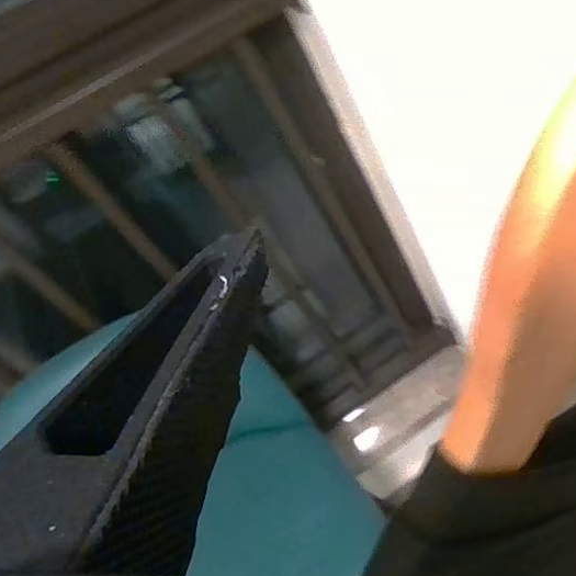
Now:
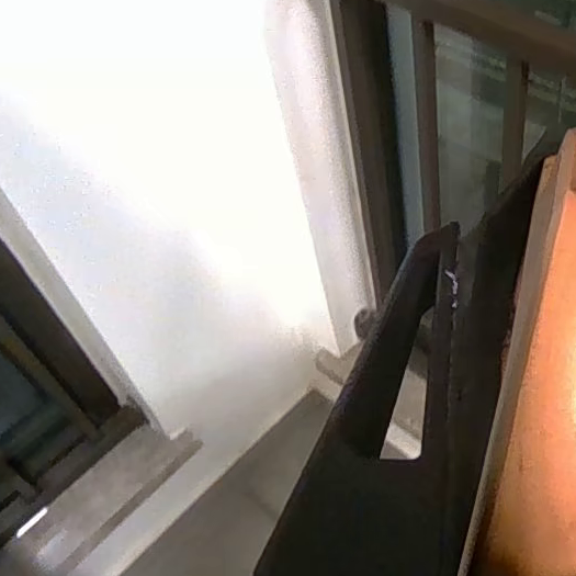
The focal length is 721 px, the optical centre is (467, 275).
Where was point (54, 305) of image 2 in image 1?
[393, 227]
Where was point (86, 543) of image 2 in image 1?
[398, 437]
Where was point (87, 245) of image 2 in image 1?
[424, 174]
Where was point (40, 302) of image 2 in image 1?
[383, 223]
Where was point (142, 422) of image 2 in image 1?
[451, 343]
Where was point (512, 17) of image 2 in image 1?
out of view
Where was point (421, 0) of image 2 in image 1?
out of view
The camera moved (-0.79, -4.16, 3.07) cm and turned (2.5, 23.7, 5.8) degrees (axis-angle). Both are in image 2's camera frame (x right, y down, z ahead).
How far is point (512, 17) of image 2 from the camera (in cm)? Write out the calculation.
Match in image 1: out of view, so can't triangulate
Estimated depth ≈ 71.9 cm
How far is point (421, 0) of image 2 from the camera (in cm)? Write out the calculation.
Match in image 1: out of view, so can't triangulate
Estimated depth ≈ 78.9 cm
